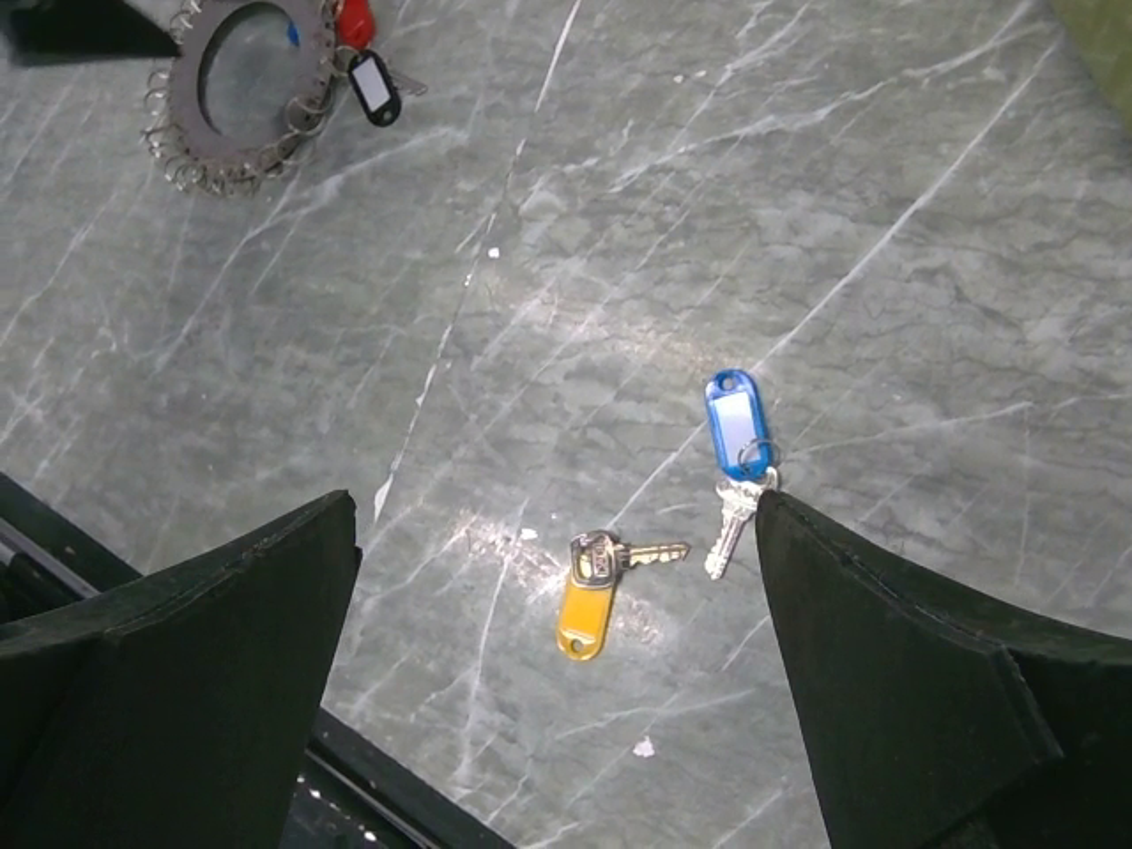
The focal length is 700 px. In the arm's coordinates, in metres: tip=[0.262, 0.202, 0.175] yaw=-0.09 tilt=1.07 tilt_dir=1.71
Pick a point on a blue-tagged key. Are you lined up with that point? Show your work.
Blue-tagged key: pixel (745, 451)
Where the gripper would land if lowered straight down: (719, 514)
Gap right in the image ~ 0.013 m
Gap up in the image ~ 0.026 m
Image right, in the arm's axes = (cos(yaw), sin(yaw)) = (cos(-0.09), sin(-0.09)) = (0.996, -0.090)
Image up, in the arm's axes = (-sin(yaw), cos(yaw)) = (0.090, 0.996)
Move = gap right * image right + gap up * image up = 0.013 * (0.996, -0.090) + 0.026 * (0.090, 0.996) = (0.015, 0.025) m
New position = tip + move = (0.262, 0.202) + (0.015, 0.025) = (0.277, 0.227) m
Distance to move = sqrt(0.015**2 + 0.025**2) = 0.029 m
Lined up (within 0.02 m)? 0.029 >= 0.02, so no
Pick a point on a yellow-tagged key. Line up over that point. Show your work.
Yellow-tagged key: pixel (598, 556)
Where the gripper would land if lowered straight down: (719, 514)
Gap right in the image ~ -0.055 m
Gap up in the image ~ -0.018 m
Image right, in the arm's axes = (cos(yaw), sin(yaw)) = (cos(-0.09), sin(-0.09)) = (0.996, -0.090)
Image up, in the arm's axes = (-sin(yaw), cos(yaw)) = (0.090, 0.996)
Move = gap right * image right + gap up * image up = -0.055 * (0.996, -0.090) + (-0.018) * (0.090, 0.996) = (-0.056, -0.013) m
New position = tip + move = (0.262, 0.202) + (-0.056, -0.013) = (0.206, 0.189) m
Distance to move = sqrt((-0.056)**2 + (-0.013)**2) = 0.057 m
Lined up already (within 0.02 m)? 0.057 >= 0.02, so no
